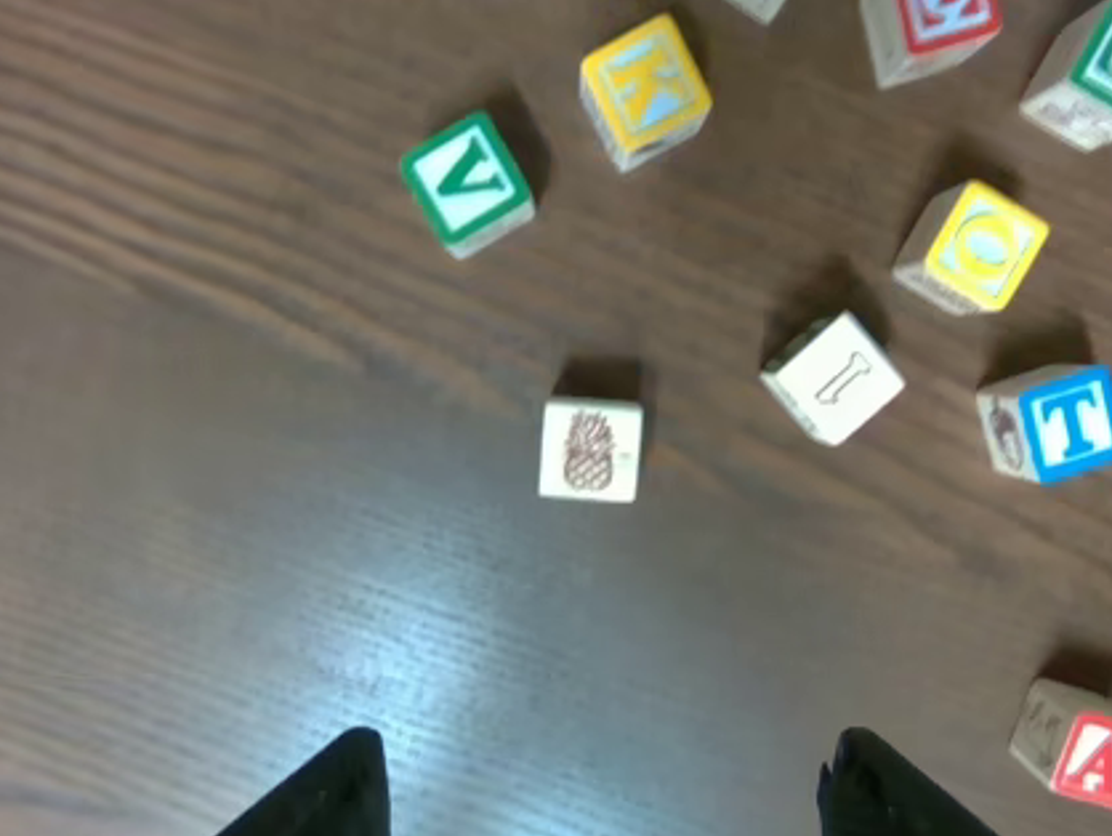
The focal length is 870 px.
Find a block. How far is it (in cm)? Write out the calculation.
Pixel: (642, 86)
Opposite edges: (593, 118), (696, 67)
Span in the image = sqrt((696 - 593)^2 + (118 - 67)^2) = 115 px
True span ≈ 3.4 cm
Depth = focal length * true span / span in the image = 870 * 3.4 / 115 = 25.7 cm
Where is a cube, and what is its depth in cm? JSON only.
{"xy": [1110, 73], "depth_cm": 25.8}
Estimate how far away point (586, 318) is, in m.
0.294
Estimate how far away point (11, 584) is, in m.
0.302
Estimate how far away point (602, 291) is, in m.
0.293
